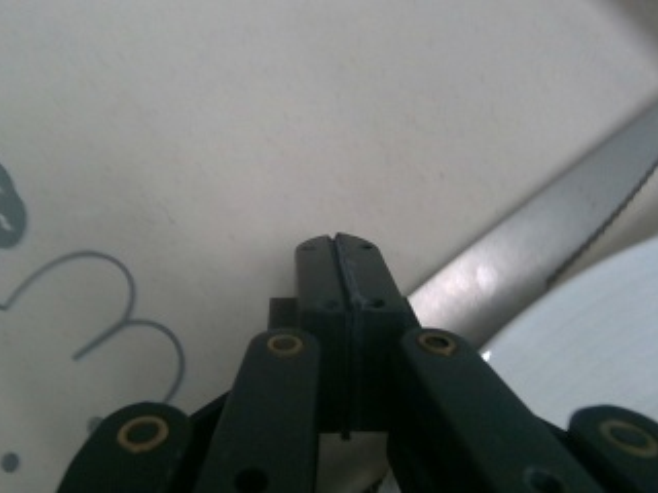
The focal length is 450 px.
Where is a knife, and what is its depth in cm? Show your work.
Position in the image: (508, 268)
Opposite edges: (548, 185), (593, 239)
Apparent size = sqrt((593 - 548)**2 + (239 - 185)**2) = 70 px
Real size ~ 1.8 cm
Depth = focal length * real size / apparent size = 450 * 1.8 / 70 = 11.6 cm
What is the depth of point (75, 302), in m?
0.12
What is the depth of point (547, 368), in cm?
8.2
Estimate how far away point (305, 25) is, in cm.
13.1
